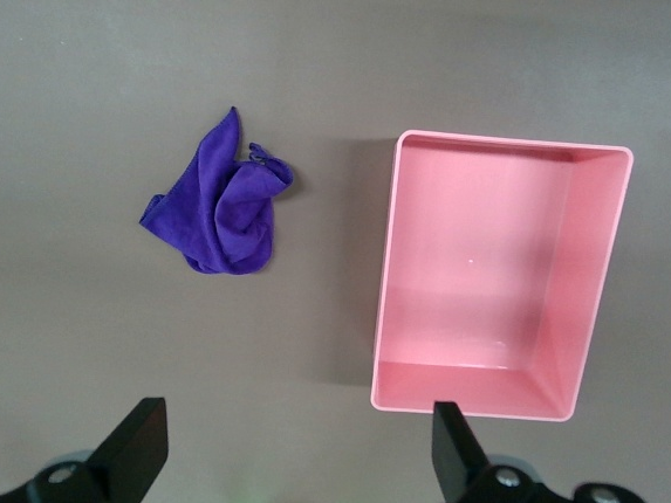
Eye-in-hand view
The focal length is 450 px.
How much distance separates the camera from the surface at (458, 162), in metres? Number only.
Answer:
0.561
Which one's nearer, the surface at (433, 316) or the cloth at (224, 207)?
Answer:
cloth at (224, 207)
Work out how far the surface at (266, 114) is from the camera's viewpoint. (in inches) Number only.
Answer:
21.5
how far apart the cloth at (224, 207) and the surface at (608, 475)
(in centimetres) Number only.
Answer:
68.6
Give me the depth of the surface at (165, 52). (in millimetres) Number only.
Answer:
528
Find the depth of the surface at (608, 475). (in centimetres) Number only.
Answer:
68.4
